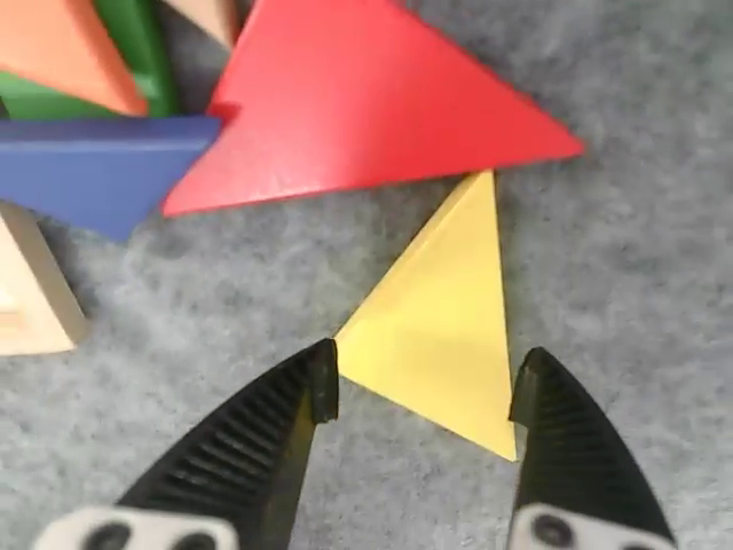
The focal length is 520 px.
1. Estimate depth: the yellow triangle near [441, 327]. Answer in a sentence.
The yellow triangle near [441, 327] has a depth from the camera of 5.1 in.
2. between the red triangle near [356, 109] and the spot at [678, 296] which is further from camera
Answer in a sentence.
Between the red triangle near [356, 109] and the spot at [678, 296], the one lying at greater depth is the spot at [678, 296].
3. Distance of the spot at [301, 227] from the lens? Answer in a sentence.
The spot at [301, 227] lies at roughly 5.1 in from the camera.
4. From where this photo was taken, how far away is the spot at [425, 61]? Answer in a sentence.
The range from the camera to the spot at [425, 61] is 4.0 in.
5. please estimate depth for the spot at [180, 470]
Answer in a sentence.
The distance from the camera to the spot at [180, 470] is 3.3 in.
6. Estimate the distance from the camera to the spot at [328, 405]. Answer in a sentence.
The camera's distance to the spot at [328, 405] comes out to 4.5 in.
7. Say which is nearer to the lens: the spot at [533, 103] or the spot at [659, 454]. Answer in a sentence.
Depth-wise, of the spot at [533, 103] and the spot at [659, 454], the nearer is the spot at [533, 103].
